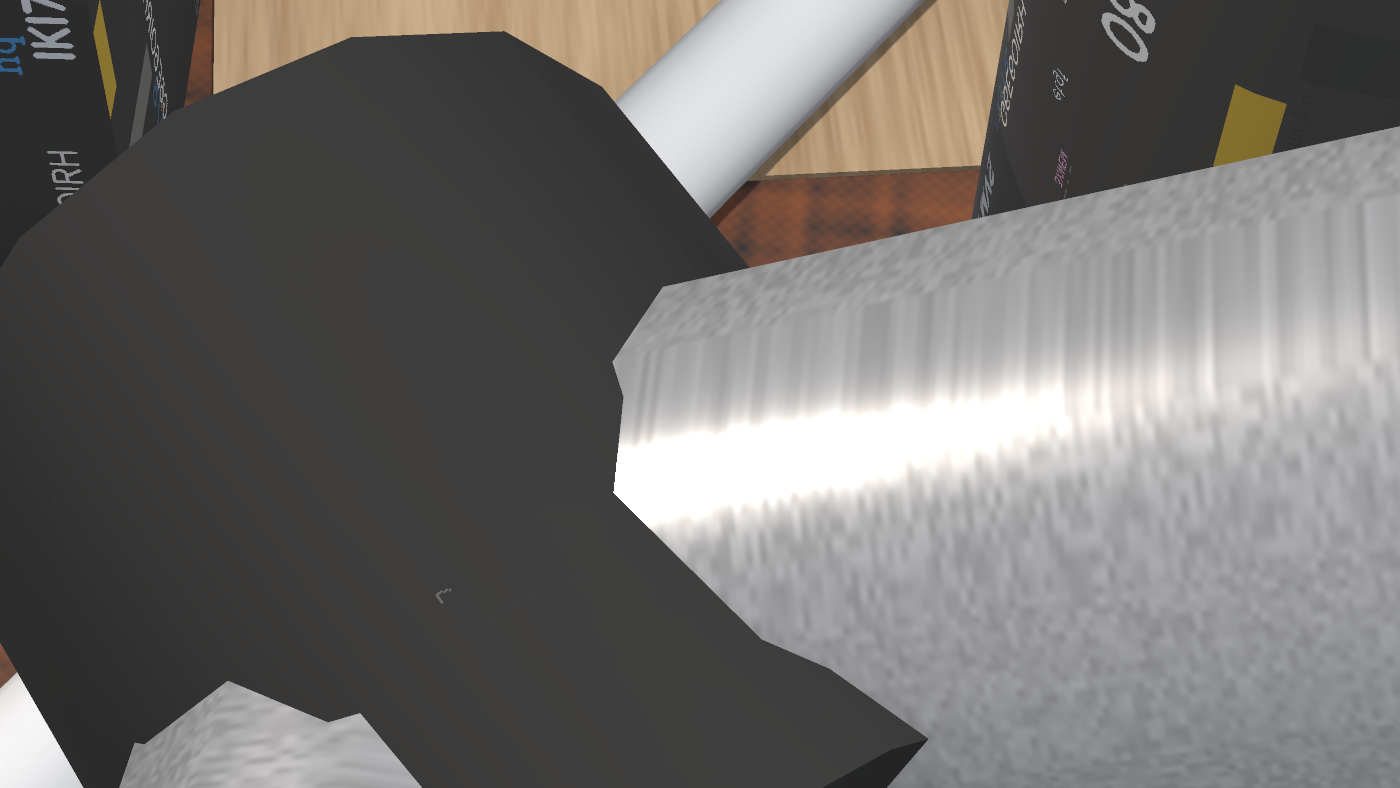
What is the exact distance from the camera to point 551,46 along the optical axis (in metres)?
0.513

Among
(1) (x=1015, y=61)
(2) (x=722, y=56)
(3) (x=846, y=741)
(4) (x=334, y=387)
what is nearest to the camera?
(3) (x=846, y=741)

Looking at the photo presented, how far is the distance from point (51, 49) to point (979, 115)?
168 mm

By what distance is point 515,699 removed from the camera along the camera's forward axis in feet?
0.813

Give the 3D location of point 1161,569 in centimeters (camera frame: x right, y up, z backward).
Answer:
(3.8, -1.4, -23.6)

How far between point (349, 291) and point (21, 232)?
0.200 m

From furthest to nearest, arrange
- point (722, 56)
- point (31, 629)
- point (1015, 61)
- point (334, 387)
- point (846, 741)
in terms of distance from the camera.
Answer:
point (722, 56), point (1015, 61), point (31, 629), point (334, 387), point (846, 741)

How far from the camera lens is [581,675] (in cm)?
24.7

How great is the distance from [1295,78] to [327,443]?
13.8 centimetres

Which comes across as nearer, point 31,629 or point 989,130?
point 31,629

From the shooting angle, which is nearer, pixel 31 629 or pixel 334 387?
pixel 334 387

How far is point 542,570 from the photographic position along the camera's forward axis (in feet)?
0.831

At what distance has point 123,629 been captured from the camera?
0.271 metres

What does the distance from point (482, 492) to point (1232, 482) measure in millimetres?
67

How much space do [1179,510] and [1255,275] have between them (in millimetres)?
21

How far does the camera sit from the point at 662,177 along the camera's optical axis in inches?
12.09

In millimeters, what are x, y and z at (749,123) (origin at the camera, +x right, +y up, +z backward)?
(8, 45, -477)

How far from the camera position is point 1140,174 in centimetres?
37.0

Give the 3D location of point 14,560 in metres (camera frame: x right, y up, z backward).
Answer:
(-0.068, -0.017, -0.285)

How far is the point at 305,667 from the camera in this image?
10.07 inches

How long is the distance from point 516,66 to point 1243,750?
0.109 m

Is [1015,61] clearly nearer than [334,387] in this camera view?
No

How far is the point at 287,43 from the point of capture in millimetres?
511
